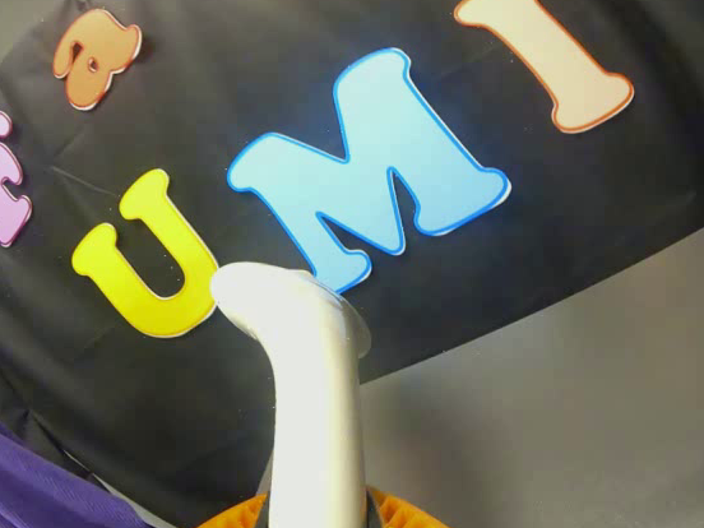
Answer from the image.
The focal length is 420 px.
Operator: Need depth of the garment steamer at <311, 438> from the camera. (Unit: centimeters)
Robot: Approx. 11.6 cm
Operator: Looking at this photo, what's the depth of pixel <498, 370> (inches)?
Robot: Approx. 11.9 in
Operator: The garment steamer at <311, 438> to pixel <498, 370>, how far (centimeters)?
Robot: Approx. 22.9 cm
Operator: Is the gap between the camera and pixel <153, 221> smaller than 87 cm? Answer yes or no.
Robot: Yes
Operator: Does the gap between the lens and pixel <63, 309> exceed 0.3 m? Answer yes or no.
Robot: Yes
